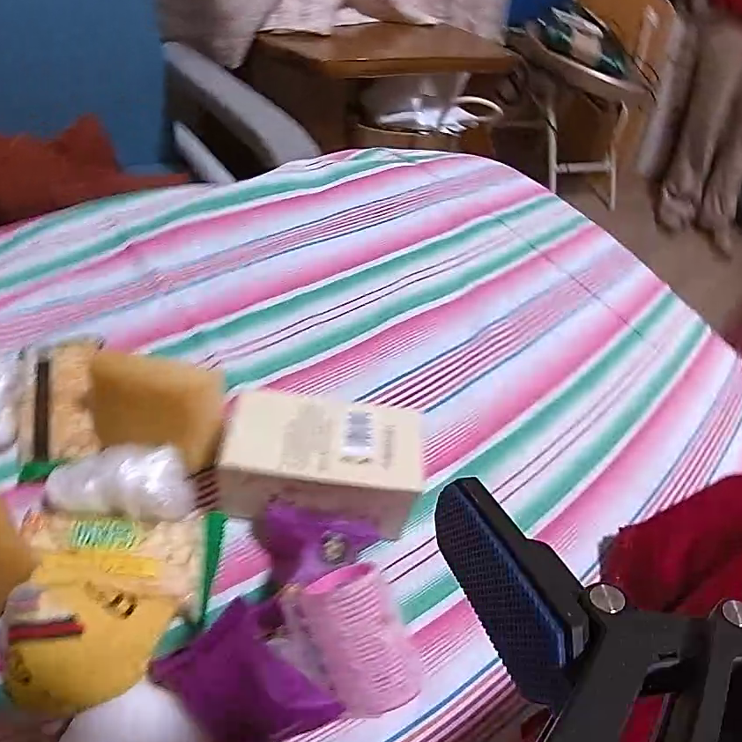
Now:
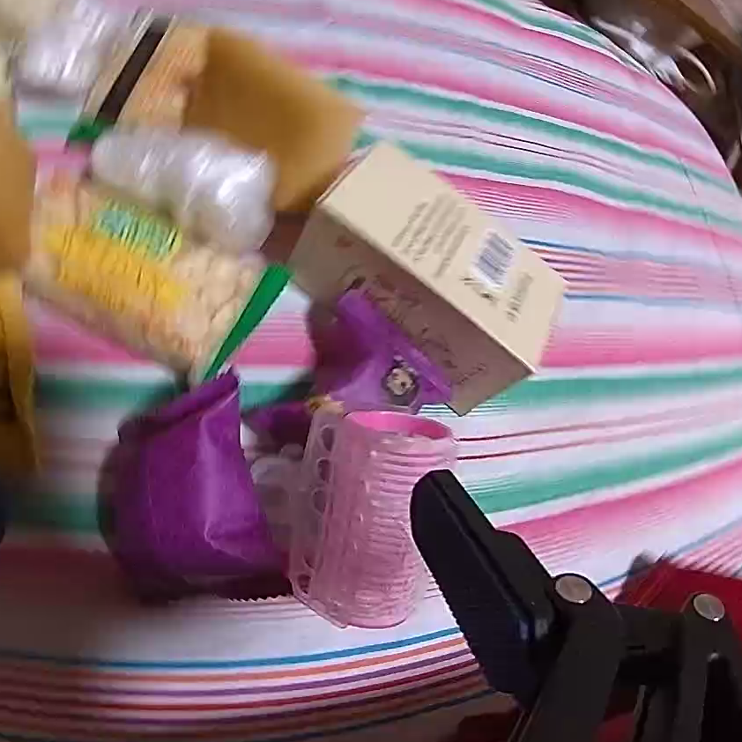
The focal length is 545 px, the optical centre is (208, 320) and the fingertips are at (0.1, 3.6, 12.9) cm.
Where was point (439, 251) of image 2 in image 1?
[317, 450]
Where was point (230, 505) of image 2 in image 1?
[283, 678]
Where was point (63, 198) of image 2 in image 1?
[41, 532]
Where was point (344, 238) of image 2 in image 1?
[248, 478]
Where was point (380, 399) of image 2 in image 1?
[325, 567]
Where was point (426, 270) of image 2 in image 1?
[312, 469]
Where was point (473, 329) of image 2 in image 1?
[364, 489]
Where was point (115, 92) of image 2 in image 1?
[38, 431]
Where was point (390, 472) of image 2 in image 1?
[348, 611]
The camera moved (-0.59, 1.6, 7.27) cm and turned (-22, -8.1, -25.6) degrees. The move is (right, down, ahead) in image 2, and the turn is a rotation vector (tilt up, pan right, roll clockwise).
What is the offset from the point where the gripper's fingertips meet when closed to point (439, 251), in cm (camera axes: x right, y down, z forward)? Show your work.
In image 1: (317, 450)
Lens distortion: too large to triangulate
Depth: about 17.8 cm
Right of the camera: about 8.1 cm
Down from the camera: about -2.4 cm
Offset = (right, down, depth) - fingertips = (8.1, -2.4, 17.8) - (0.1, 3.6, 12.9) = (8.0, -6.0, 4.9) cm
If I closed now, would that point be between the fingertips? no
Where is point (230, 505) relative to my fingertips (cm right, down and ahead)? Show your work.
In image 1: (283, 678)
Lens distortion: too large to triangulate
Depth: about 14.2 cm
Right of the camera: about 0.6 cm
Down from the camera: about 5.0 cm
Offset = (right, down, depth) - fingertips = (0.6, 5.0, 14.2) - (0.1, 3.6, 12.9) = (0.5, 1.4, 1.3) cm
If I closed now, would that point be between the fingertips? maybe
